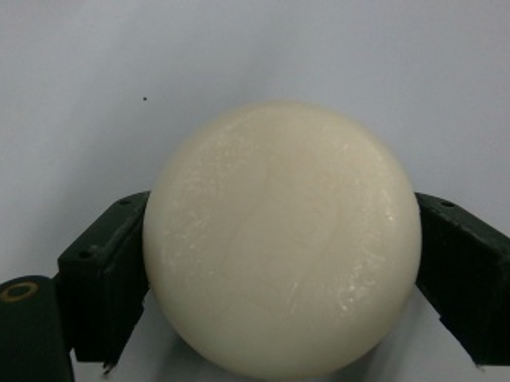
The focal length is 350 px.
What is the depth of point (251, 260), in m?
0.066
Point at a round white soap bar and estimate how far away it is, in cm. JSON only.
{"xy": [281, 234], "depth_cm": 6.7}
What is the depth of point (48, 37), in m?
0.130
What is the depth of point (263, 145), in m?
0.071
